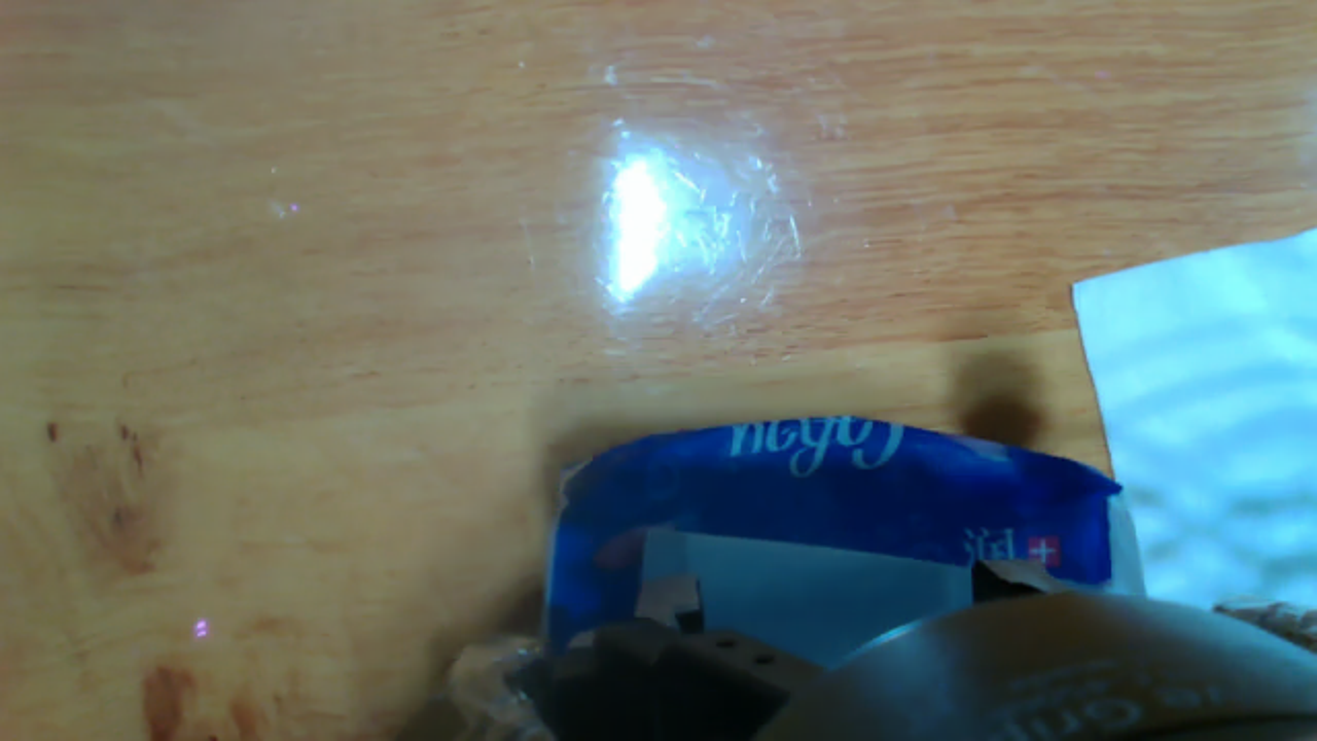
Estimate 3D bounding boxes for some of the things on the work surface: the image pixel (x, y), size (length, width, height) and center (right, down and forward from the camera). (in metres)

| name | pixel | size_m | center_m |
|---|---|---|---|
| blue tissue pack | [840, 482] | [0.141, 0.044, 0.049] | [0.044, 0.034, 0.235] |

